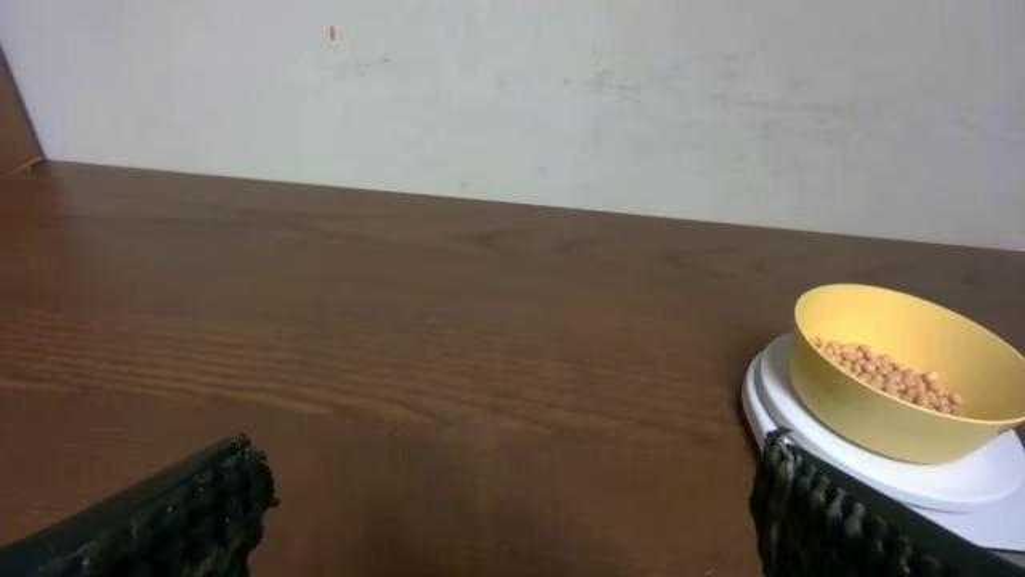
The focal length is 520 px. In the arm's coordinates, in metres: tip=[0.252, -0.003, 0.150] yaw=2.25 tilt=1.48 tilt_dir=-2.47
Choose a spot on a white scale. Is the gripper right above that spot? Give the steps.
White scale: at (966, 494)
Where the gripper would land: below the picture
Gap right in the picture ≈ 0.241 m
Gap up in the picture ≈ 0.106 m
Picture right, in the arm's axes = (cos(yaw), sin(yaw)) = (cos(2.25), sin(2.25)) = (-0.628, 0.778)
Picture up, in the arm's axes = (-sin(yaw), cos(yaw)) = (-0.778, -0.628)
Move = gap right × picture right + gap up × picture up = 0.241 × (-0.628, 0.778) + 0.106 × (-0.778, -0.628) = (-0.234, 0.121) m
New position = tip + move = (0.252, -0.003) + (-0.234, 0.121) = (0.018, 0.118) m
Length of the move = √((-0.234)² + 0.121²) = 0.263 m
Lined up (within 0.02 m)? 0.263 ≥ 0.02, so no
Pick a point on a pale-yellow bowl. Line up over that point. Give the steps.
Pale-yellow bowl: at (884, 319)
Where the gripper would land: below the picture
Gap right in the picture ≈ 0.246 m
Gap up in the picture ≈ 0.210 m
Picture right, in the arm's axes = (cos(yaw), sin(yaw)) = (cos(2.25), sin(2.25)) = (-0.628, 0.778)
Picture up, in the arm's axes = (-sin(yaw), cos(yaw)) = (-0.778, -0.628)
Move = gap right × picture right + gap up × picture up = 0.246 × (-0.628, 0.778) + 0.210 × (-0.778, -0.628) = (-0.318, 0.060) m
New position = tip + move = (0.252, -0.003) + (-0.318, 0.060) = (-0.066, 0.057) m
Length of the move = √((-0.318)² + 0.060²) = 0.324 m
Lined up before moving (within 0.02 m)? 0.324 ≥ 0.02, so no
